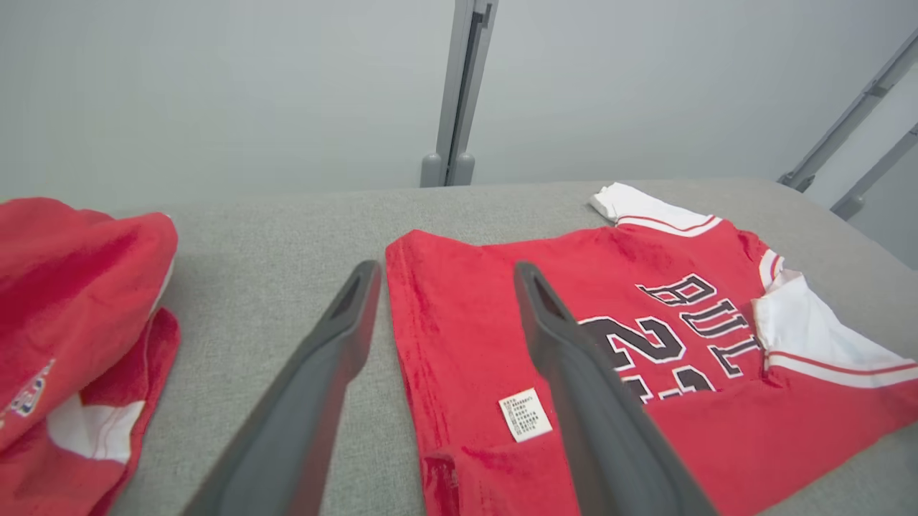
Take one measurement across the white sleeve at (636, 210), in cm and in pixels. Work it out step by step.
True size ≈ 12.5 cm
Endpoints: (594, 195), (701, 233)
Size in the image = √((701 - 594)² + (233 - 195)²) = 114 px
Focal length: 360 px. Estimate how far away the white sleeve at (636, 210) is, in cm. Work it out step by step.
Distance = focal length × true size / size in the image = 360 × 12.5 / 114 = 39.5 cm
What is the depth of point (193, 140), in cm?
58.6
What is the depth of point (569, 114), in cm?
72.6
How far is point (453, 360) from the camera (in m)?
0.25
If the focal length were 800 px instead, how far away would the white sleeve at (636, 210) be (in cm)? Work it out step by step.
Distance = focal length × true size / size in the image = 800 × 12.5 / 114 = 87.7 cm
